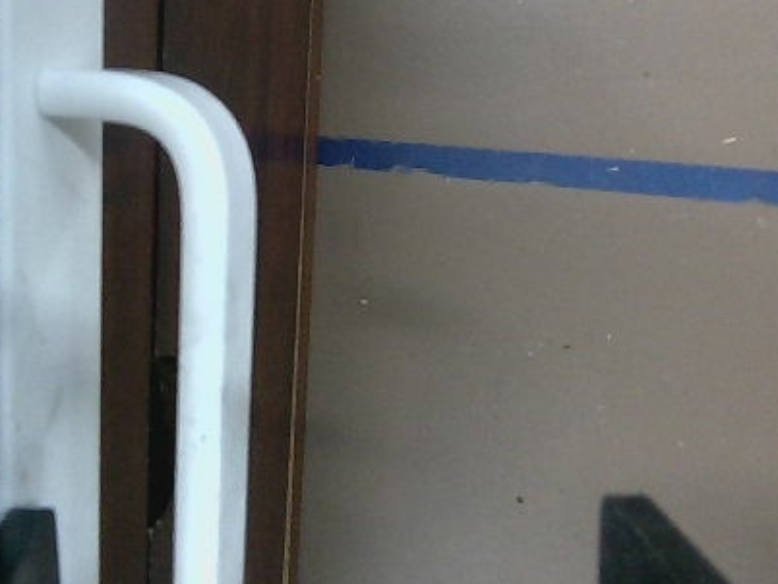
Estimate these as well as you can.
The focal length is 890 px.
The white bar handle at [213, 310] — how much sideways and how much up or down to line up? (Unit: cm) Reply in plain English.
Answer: 1.8 centimeters to the left and 4.4 centimeters up should do it.
